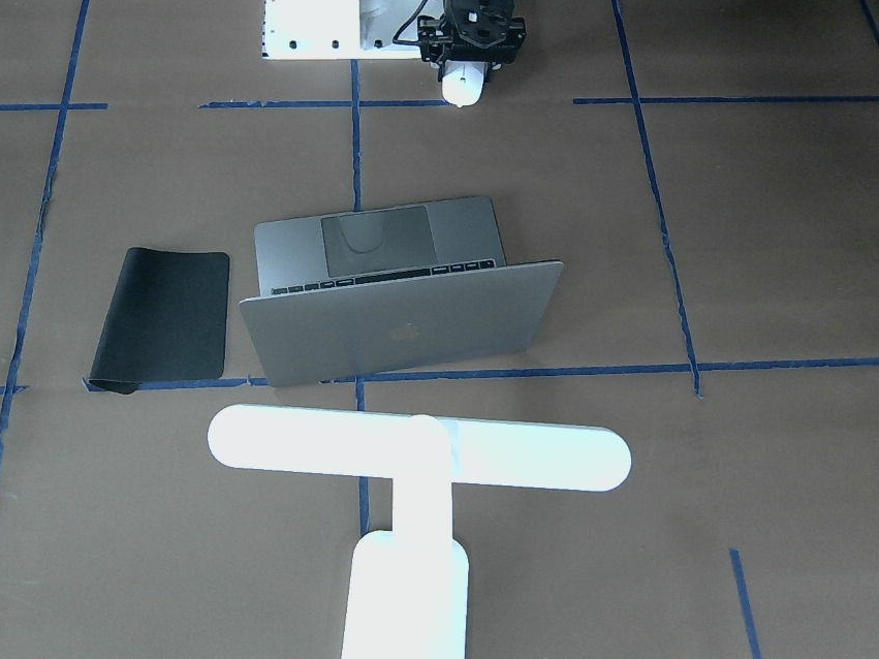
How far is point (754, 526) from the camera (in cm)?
78.4
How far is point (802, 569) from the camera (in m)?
0.769
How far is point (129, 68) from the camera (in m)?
1.008
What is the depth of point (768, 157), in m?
0.994
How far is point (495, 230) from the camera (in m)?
0.921
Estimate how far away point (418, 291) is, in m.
0.669
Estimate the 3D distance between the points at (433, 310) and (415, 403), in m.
0.161
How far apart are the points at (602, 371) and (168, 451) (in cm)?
50.8
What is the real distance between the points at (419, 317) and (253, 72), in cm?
50.7
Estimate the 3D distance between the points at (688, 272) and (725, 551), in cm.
33.9
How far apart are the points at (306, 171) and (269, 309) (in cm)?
34.7
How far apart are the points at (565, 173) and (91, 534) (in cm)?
72.2
